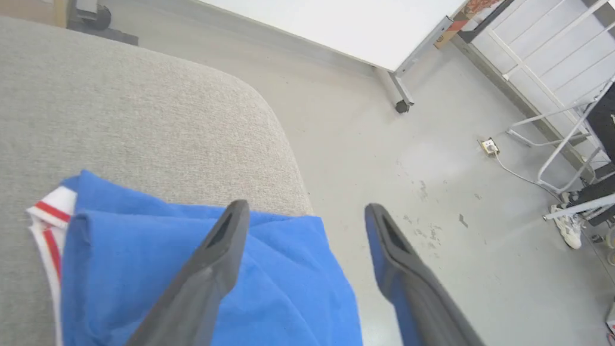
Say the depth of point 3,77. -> 20.1 cm
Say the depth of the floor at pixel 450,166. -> 135.3 cm
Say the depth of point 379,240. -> 9.0 cm
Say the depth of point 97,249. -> 13.8 cm
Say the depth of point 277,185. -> 29.8 cm
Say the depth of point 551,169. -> 207.8 cm
